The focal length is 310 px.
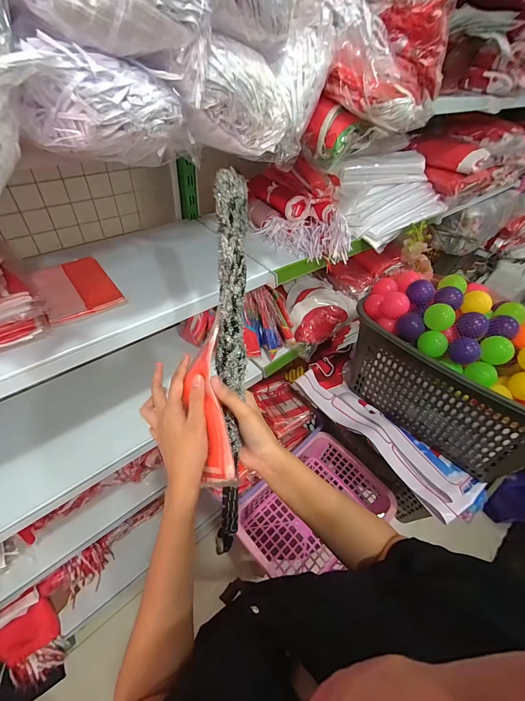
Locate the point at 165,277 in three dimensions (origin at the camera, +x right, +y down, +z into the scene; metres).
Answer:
(-0.215, -0.162, 0.680)

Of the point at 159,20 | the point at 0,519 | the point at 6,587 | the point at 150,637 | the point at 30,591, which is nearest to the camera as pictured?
the point at 159,20

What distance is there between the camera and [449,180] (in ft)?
3.55

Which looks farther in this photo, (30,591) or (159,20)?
(30,591)

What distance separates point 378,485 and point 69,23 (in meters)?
1.04

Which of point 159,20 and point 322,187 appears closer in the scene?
point 159,20

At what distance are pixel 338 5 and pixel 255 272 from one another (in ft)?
1.48

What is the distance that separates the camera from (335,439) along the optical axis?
38.76 inches

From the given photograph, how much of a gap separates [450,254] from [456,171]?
46.5cm

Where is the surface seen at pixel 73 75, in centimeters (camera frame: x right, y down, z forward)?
(-14.5, -21.1, 23.5)

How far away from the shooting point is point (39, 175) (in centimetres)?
63.4

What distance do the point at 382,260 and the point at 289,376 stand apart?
595 millimetres

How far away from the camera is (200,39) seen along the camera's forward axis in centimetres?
26.9

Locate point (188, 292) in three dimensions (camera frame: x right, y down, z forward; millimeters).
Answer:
(-154, -120, 639)

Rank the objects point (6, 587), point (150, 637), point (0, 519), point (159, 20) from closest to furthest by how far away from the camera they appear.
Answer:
point (159, 20) → point (150, 637) → point (0, 519) → point (6, 587)

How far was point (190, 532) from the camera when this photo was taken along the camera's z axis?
1.114 feet

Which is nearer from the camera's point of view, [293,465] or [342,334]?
[293,465]

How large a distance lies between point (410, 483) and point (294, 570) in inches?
16.21

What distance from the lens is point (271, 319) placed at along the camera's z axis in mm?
967

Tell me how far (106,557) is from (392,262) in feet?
5.09

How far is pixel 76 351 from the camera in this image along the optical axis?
514mm

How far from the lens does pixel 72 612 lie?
1.05 m

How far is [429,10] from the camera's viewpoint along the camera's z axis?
475mm
